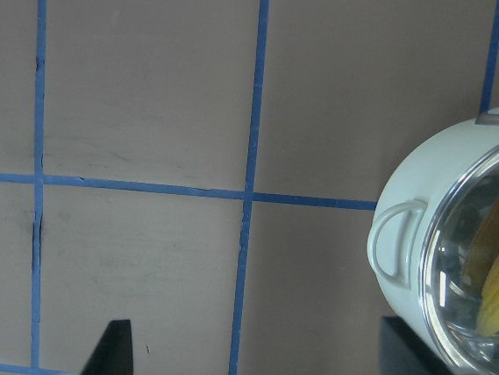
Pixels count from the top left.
**How big is the gap between the gripper tips and the lid?
A) 34.7 inches
B) 13.2 inches
C) 21.4 inches**
B)

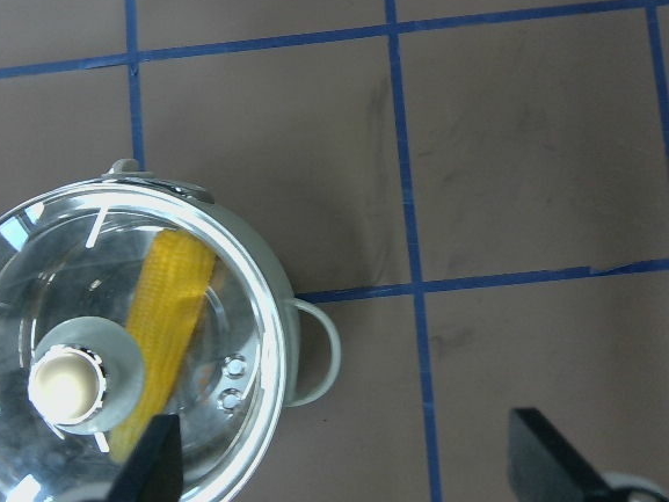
**How big is the gap between the gripper tips and the corn?
A) 16.1 inches
B) 10.1 inches
C) 6.4 inches**
B)

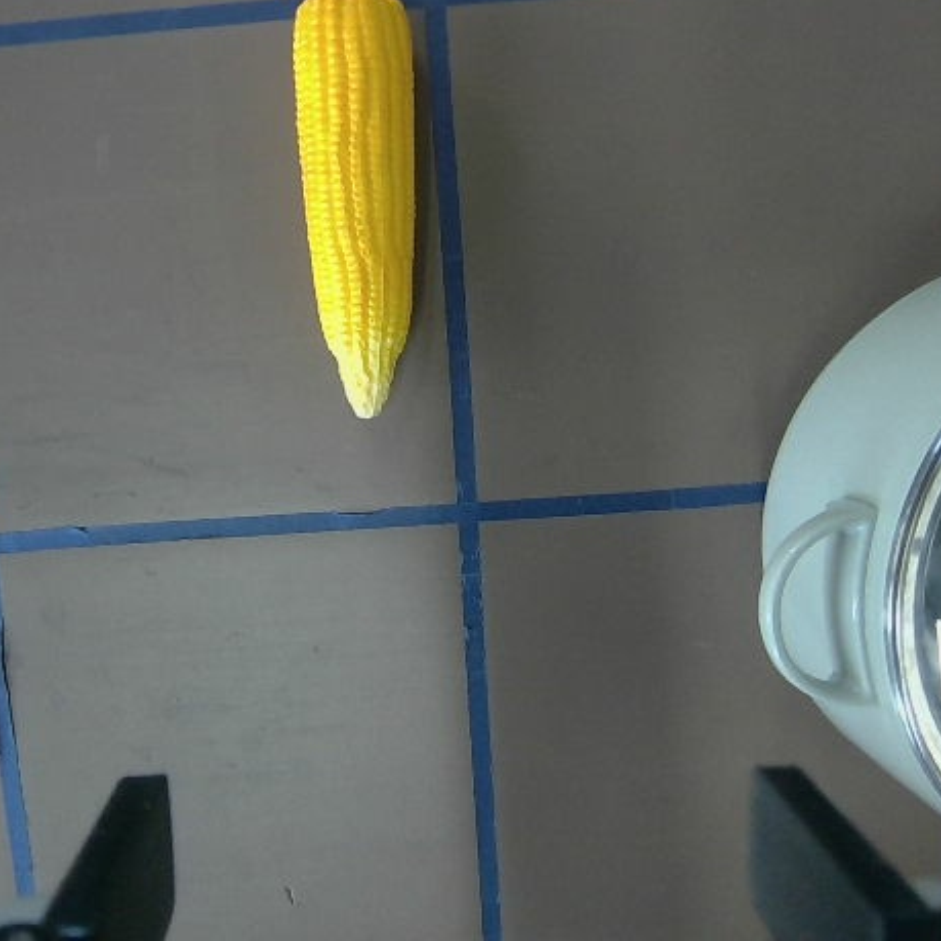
**How big is the gap between the gripper tips and the pot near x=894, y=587?
A) 8.8 inches
B) 13.8 inches**
A)

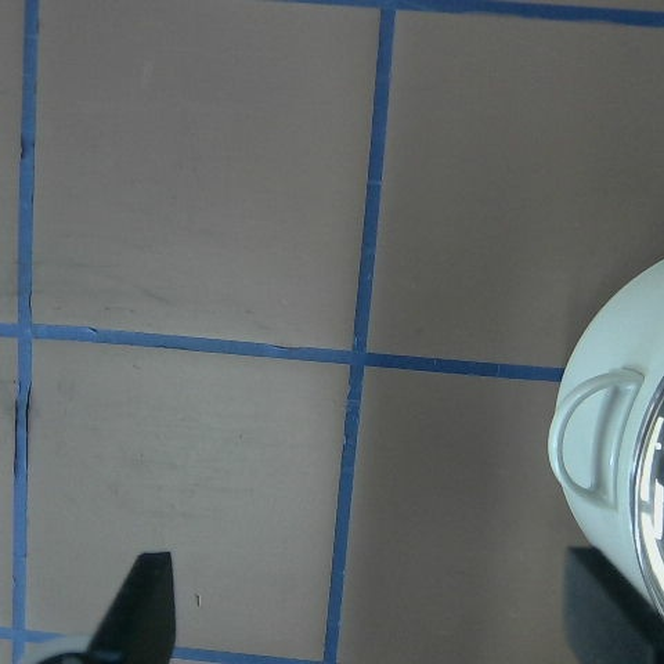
**How big is the gap between the gripper tips and the pot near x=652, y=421?
A) 8.3 inches
B) 5.4 inches
C) 2.3 inches
D) 3.5 inches**
A)

